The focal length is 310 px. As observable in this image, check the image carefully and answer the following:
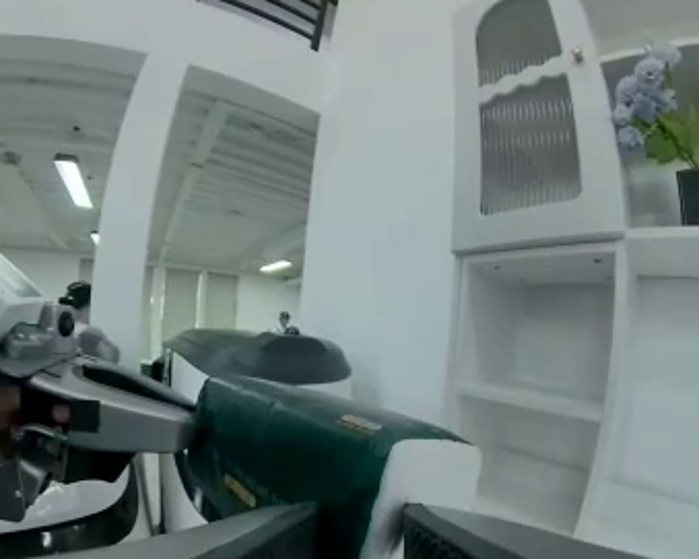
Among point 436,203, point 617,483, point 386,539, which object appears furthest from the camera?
point 436,203

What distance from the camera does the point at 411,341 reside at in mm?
977

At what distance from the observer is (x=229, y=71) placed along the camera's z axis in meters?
1.517

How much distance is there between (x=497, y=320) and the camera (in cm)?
63.3

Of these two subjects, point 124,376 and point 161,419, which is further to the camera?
point 124,376

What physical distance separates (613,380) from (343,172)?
4.575 feet

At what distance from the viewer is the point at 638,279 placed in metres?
0.490

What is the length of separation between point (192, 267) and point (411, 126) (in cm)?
601.1

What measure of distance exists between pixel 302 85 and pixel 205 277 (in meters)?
5.446

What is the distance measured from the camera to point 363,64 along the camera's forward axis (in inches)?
60.09

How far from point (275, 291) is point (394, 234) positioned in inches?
220.55

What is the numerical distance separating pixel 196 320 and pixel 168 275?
109.5cm

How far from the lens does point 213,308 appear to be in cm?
635.7

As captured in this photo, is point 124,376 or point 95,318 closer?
point 124,376

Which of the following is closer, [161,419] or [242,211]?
[161,419]

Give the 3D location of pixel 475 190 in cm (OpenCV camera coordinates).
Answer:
(23.2, -17.3, 56.6)

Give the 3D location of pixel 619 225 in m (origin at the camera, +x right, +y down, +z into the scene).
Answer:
(0.368, -0.092, 0.352)

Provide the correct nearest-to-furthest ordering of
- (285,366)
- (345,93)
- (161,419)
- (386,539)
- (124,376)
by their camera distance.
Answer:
(386,539), (161,419), (124,376), (285,366), (345,93)

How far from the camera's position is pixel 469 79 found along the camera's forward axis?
618 mm

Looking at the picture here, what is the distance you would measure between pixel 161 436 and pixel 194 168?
289.8 cm

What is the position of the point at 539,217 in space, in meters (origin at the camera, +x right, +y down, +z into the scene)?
(0.298, -0.109, 0.455)

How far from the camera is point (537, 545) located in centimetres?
5.3

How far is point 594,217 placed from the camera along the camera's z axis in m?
0.382
